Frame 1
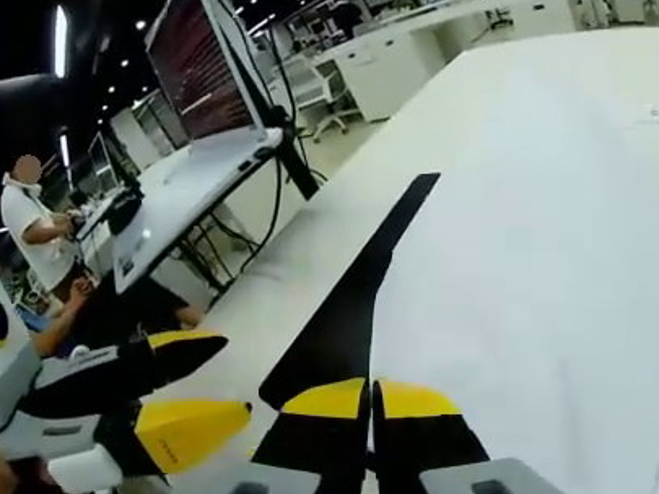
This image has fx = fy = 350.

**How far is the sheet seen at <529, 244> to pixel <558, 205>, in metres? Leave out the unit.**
0.054

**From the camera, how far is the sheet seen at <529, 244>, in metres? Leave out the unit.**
0.241

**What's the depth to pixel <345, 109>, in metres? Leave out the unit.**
3.089

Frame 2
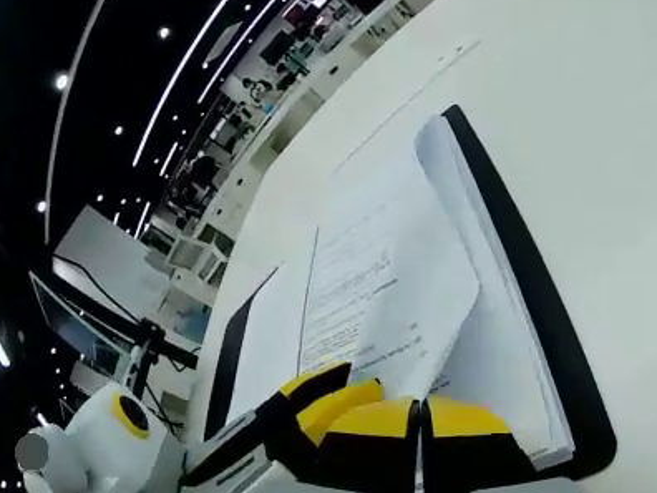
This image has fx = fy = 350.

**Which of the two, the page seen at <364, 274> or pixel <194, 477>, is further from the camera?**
page seen at <364, 274>

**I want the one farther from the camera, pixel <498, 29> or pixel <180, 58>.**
pixel <180, 58>

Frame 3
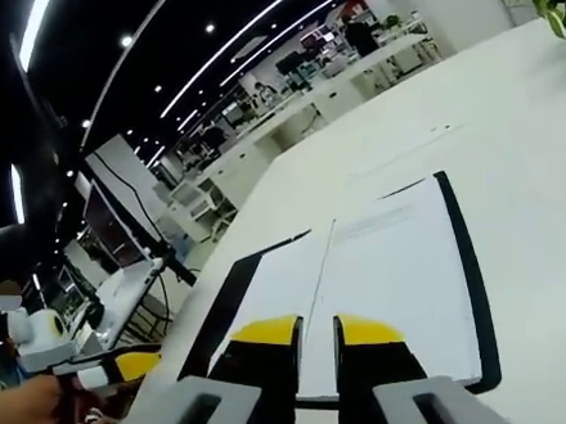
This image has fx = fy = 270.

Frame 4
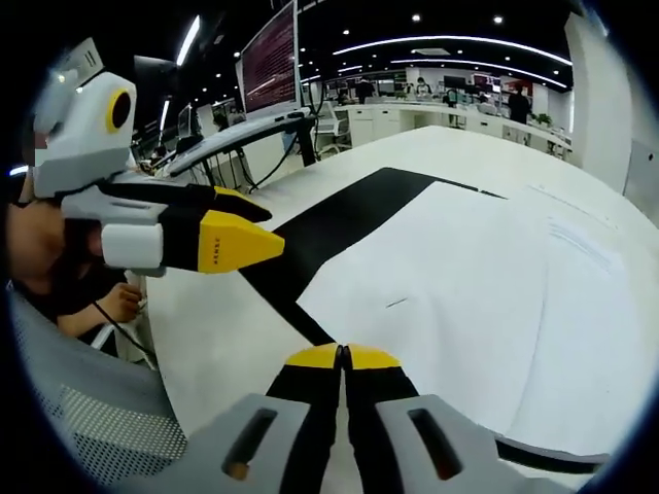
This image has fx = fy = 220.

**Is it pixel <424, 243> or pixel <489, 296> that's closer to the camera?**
pixel <489, 296>

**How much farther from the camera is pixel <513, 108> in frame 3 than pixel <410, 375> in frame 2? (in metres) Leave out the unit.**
0.156

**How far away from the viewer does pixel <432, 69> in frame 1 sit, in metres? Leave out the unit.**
2.278

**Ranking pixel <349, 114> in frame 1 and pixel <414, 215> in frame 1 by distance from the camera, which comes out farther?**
pixel <349, 114> in frame 1

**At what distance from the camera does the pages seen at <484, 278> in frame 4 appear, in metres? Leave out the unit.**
0.149

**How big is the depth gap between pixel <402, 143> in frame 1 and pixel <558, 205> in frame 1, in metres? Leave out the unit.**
0.269

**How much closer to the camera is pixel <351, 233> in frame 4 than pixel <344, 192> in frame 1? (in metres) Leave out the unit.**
0.252

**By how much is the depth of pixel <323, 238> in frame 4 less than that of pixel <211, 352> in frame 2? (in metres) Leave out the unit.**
0.363

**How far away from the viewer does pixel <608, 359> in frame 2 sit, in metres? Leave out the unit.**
0.095

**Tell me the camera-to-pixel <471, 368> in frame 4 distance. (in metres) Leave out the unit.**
0.098

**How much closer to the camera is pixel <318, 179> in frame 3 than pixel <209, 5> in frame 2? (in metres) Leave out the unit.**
3.314

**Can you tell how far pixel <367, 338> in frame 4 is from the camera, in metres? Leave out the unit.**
0.133

